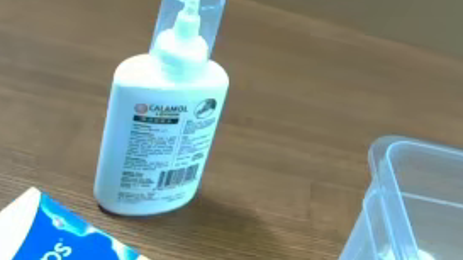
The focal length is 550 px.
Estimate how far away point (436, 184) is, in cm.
29.0
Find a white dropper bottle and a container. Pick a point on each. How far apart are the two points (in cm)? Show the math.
White dropper bottle: at (167, 96), depth ~ 27.1 cm
Container: at (457, 206), depth ~ 29.8 cm
Gap across the image ~ 16.4 cm
Depth gap = 29.8 - 27.1 = 2.7 cm
Distance = sqrt(gap across the image**2 + depth gap**2) = sqrt(16.4**2 + 2.7**2) = 16.6 cm
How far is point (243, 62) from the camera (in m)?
0.50
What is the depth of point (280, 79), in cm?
49.4
